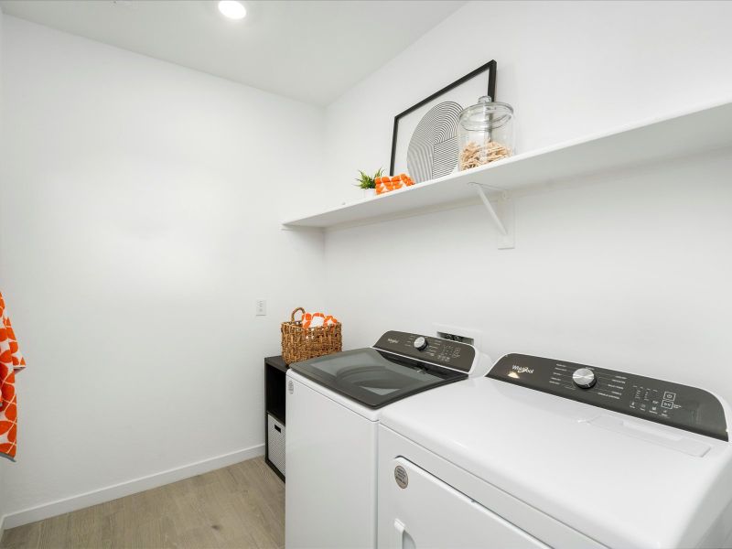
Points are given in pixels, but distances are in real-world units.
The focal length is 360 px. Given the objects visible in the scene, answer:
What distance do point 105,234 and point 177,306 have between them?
1.77 ft

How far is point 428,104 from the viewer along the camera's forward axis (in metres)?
1.83

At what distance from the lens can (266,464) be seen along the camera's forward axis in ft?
7.75

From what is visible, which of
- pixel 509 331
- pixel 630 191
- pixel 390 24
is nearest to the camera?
pixel 630 191

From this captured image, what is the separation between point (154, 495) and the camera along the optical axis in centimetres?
203

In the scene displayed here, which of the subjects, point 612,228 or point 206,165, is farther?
point 206,165

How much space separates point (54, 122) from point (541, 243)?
7.86 ft

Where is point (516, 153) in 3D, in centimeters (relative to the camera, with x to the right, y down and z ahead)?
(61, -49, 146)

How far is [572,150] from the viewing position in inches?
40.2

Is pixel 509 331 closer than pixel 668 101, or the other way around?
pixel 668 101

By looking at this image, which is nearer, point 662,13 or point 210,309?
point 662,13

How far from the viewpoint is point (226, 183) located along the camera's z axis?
233cm

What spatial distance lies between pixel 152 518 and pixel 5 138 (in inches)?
78.9

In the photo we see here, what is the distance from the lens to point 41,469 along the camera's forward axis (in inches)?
72.3

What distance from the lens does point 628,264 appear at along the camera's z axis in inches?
45.3

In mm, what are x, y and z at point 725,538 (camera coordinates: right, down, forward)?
(665, 489, 671)

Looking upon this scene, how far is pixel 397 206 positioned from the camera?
1.84 meters

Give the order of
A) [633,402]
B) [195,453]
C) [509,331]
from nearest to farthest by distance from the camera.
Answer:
[633,402], [509,331], [195,453]

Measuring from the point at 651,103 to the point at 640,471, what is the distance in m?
1.04

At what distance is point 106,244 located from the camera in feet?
6.47

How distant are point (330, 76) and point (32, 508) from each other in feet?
9.37

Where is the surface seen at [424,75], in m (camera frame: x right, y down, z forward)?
(0.30, -1.04, 1.90)

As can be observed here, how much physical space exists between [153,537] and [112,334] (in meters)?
1.03
